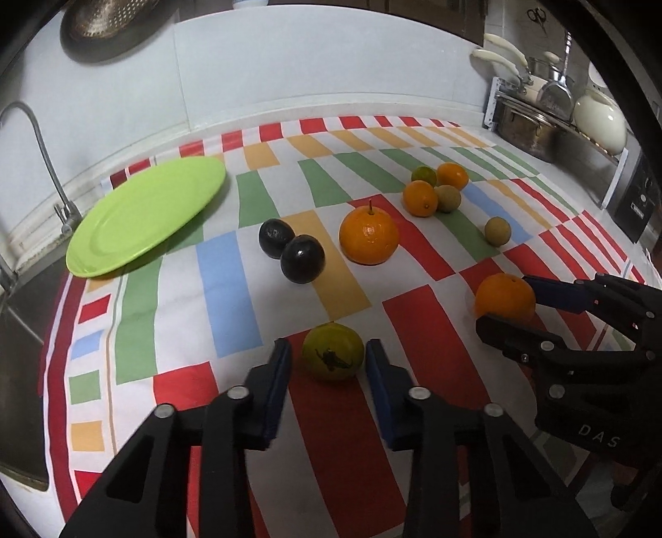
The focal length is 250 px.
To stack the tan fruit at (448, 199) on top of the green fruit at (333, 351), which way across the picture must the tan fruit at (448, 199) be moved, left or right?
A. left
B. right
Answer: A. left
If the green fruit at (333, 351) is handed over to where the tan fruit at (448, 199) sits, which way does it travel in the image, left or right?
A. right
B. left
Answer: A. right
